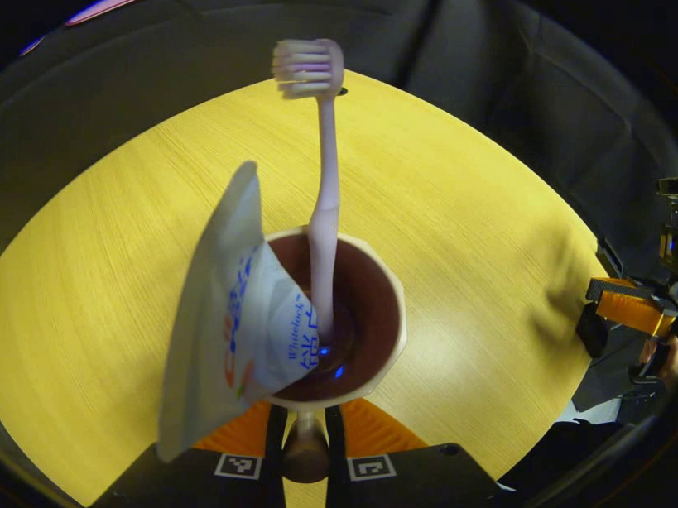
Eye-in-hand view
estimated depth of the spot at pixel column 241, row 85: 345 mm
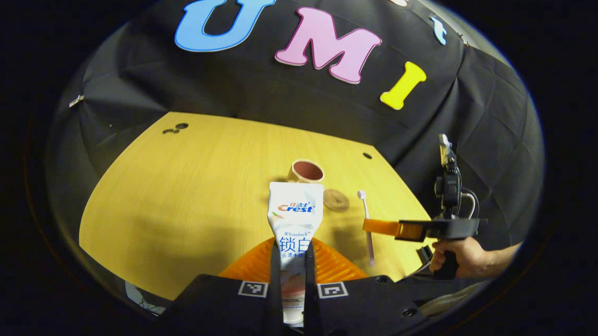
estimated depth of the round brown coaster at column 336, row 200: 443 mm
